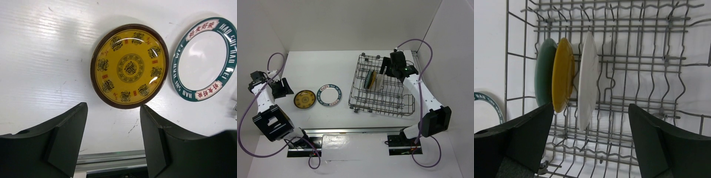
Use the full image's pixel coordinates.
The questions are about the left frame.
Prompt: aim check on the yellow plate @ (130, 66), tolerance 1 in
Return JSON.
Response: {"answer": false}

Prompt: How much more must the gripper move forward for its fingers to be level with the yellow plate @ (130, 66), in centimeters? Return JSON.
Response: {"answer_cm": 12.1}

